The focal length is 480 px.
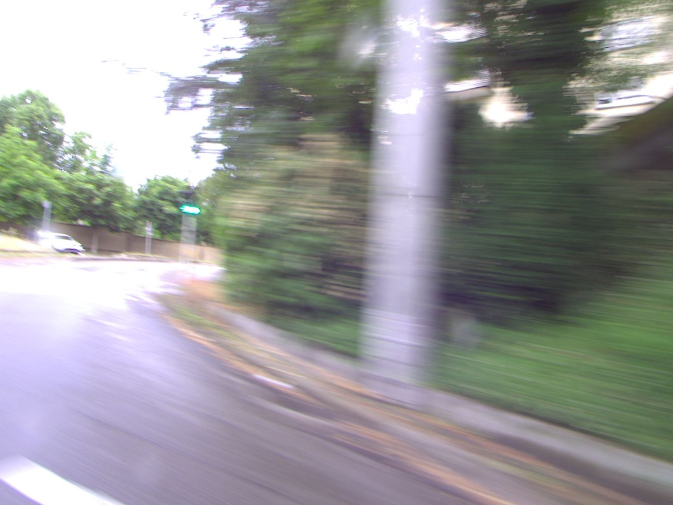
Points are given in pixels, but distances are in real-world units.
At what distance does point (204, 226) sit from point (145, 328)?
154 ft

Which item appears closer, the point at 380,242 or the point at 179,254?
the point at 380,242

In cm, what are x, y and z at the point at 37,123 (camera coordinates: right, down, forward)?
(-3614, -1504, 5570)

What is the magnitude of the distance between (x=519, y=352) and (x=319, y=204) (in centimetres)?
271

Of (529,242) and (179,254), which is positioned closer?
(529,242)

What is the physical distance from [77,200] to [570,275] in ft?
140

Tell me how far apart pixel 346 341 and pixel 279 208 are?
1.92 m

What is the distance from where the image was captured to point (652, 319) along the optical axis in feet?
14.4

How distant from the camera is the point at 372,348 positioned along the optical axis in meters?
5.40

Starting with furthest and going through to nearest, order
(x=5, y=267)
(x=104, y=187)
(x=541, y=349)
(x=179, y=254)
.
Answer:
1. (x=179, y=254)
2. (x=104, y=187)
3. (x=5, y=267)
4. (x=541, y=349)

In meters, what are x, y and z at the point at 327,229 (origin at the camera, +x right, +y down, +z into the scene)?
(-0.12, -0.27, 5.89)

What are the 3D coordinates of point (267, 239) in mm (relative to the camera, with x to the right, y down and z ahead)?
(-988, -173, 6691)

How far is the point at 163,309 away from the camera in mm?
10248

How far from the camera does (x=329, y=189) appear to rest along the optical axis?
6.12 meters

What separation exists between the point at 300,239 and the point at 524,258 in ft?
8.52

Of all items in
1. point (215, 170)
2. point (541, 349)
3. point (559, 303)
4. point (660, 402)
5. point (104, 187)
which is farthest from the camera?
point (104, 187)

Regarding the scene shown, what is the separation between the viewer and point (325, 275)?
6.70 meters

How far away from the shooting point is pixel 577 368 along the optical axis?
421 cm

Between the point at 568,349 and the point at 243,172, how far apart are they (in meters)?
5.32

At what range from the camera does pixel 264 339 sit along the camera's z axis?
23.5 feet

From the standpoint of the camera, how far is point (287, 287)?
20.5 feet

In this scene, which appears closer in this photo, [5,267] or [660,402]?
[660,402]

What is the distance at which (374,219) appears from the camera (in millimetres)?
6424
